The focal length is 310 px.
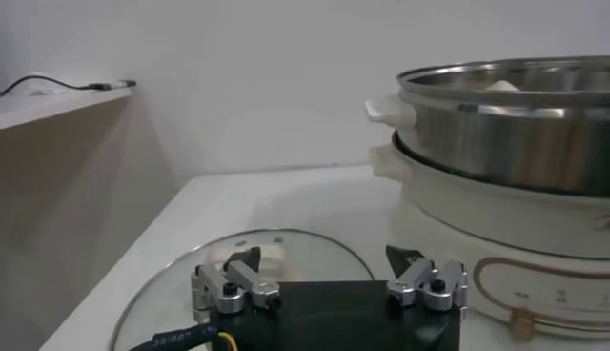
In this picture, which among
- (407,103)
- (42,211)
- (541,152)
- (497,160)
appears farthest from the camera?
(42,211)

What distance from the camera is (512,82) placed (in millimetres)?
428

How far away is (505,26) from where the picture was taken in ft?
1.941

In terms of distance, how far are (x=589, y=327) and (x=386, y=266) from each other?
19.1 cm

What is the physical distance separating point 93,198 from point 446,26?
34.40 inches

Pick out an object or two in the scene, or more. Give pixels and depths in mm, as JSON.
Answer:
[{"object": "steamer", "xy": [515, 124], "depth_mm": 225}]

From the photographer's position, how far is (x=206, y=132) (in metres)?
0.692

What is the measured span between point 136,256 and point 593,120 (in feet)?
1.720

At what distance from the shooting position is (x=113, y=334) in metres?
0.324

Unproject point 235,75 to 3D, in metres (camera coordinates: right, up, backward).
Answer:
(-0.149, 0.211, -0.645)

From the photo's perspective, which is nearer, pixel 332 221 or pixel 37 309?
pixel 332 221

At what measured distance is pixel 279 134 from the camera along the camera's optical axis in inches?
27.18

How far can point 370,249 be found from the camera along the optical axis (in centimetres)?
42.7

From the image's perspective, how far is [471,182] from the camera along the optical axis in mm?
258

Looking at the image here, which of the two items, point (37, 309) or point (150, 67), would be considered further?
point (37, 309)

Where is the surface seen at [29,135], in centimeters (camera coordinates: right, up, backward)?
(-62.9, 9.6, -69.8)

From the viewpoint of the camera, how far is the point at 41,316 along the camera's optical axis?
915 millimetres

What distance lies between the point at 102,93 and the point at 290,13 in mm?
378
